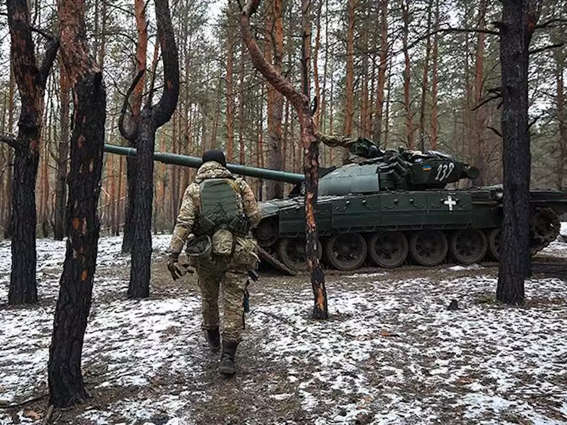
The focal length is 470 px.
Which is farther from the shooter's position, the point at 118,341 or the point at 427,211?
the point at 427,211

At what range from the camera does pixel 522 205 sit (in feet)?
18.9

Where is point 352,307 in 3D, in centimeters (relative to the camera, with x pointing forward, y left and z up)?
(578, -84, -116)

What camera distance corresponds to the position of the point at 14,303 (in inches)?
229

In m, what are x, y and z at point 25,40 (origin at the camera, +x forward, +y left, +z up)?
(5.35, 3.00, 2.00)

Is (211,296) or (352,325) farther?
(352,325)

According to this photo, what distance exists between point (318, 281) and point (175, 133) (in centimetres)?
2122

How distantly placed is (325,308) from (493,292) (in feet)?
8.83

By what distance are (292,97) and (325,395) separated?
10.1 ft

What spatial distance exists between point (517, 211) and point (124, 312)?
488 centimetres

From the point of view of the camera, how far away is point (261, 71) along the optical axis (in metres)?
5.06

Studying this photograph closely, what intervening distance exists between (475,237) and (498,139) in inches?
793

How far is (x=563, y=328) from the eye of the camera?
15.2 ft

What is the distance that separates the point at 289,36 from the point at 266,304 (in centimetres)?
1342

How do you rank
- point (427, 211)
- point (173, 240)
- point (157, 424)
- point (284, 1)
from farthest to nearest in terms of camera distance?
point (284, 1) → point (427, 211) → point (173, 240) → point (157, 424)

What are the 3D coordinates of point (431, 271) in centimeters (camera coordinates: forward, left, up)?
(871, -273, -109)

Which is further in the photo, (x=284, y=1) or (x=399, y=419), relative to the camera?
(x=284, y=1)

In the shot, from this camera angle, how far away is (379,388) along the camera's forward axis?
11.1 ft

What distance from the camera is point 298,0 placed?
17743 millimetres

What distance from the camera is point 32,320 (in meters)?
5.16

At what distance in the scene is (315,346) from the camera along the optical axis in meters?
4.21

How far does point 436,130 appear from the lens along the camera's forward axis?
61.0ft

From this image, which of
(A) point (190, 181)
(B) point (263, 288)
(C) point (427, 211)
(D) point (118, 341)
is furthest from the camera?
(A) point (190, 181)
